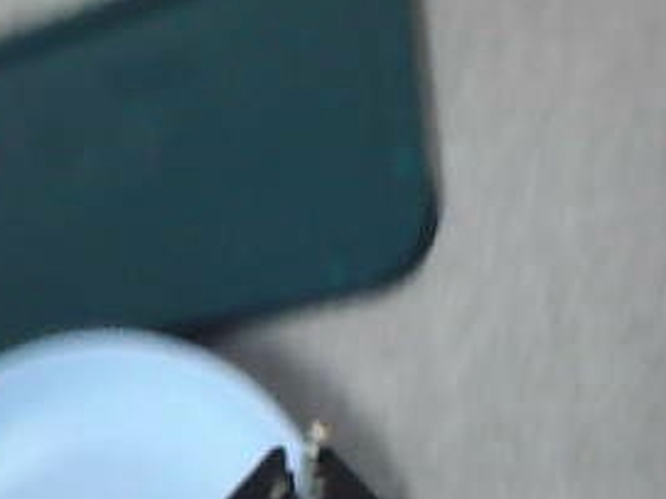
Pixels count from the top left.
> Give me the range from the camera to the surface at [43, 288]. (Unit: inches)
15.0 in
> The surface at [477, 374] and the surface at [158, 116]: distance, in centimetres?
15.8 cm
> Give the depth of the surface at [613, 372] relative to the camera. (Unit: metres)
0.295 m
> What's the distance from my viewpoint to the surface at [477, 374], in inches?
12.2 in
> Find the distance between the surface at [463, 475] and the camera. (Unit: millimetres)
299 mm
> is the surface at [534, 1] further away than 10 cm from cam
Yep
